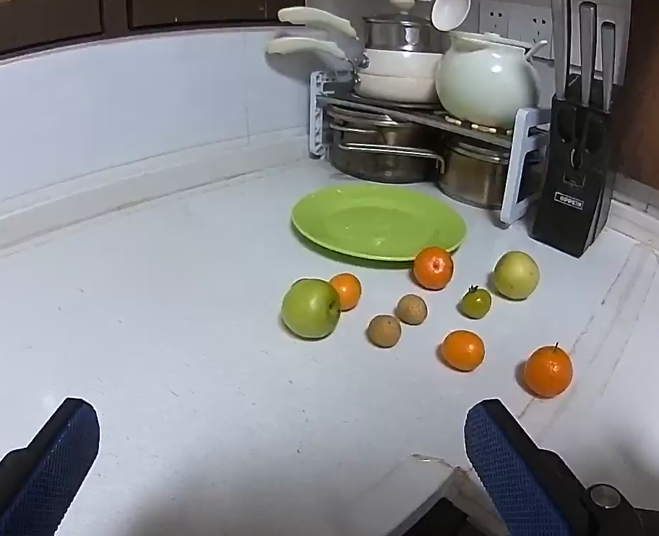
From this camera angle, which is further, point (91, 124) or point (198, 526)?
point (91, 124)

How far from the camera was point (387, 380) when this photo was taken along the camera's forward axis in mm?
340

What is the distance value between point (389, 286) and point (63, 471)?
399 millimetres

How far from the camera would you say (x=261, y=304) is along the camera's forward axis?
420mm

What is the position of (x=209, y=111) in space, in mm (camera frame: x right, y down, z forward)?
(-190, -255, 670)

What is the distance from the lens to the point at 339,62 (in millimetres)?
798

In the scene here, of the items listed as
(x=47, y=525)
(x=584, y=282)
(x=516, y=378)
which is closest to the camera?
(x=47, y=525)

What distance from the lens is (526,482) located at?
75 millimetres

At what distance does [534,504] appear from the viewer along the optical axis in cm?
7.1

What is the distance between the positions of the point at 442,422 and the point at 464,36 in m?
0.488

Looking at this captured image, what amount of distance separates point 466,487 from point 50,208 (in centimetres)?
59.8

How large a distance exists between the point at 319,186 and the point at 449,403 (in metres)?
0.462

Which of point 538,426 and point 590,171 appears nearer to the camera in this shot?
point 538,426

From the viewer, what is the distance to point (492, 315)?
0.419 metres

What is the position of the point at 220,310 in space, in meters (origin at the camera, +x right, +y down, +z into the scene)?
(-0.102, 0.040, 0.408)

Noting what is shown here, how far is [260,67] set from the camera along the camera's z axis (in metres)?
0.699

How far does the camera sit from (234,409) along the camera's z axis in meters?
0.304

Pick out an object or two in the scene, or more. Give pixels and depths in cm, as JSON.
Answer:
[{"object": "yellow-green apple", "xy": [515, 275], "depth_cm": 42.4}, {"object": "small green tomato", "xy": [476, 302], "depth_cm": 40.4}, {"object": "green plate", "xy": [376, 222], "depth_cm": 58.5}, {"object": "black knife block", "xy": [572, 189], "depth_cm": 52.2}, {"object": "green apple", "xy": [310, 308], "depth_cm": 35.9}]
